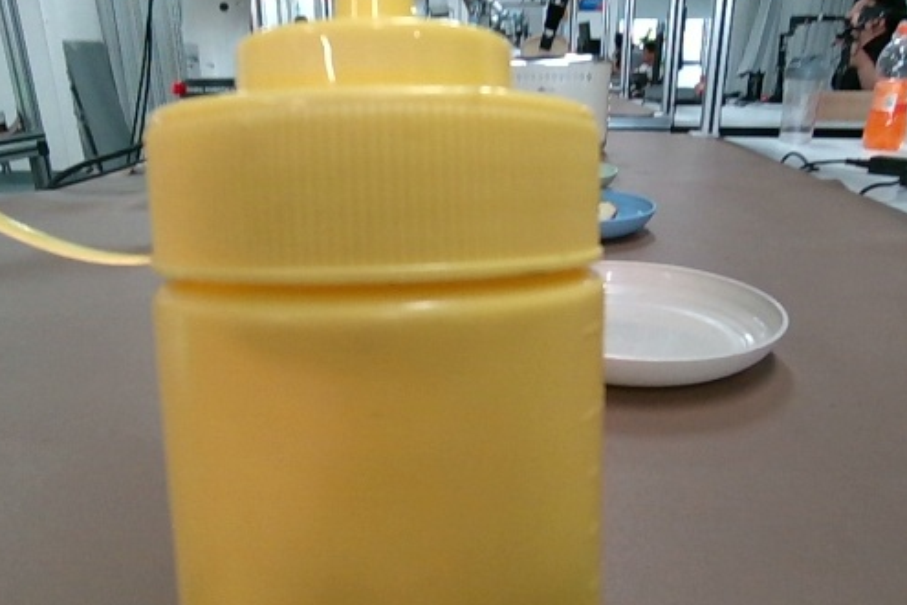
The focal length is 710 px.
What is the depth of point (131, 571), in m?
0.255
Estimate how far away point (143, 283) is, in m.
0.591
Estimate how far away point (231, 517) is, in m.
0.080
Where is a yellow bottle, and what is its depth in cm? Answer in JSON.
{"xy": [378, 433], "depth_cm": 7.5}
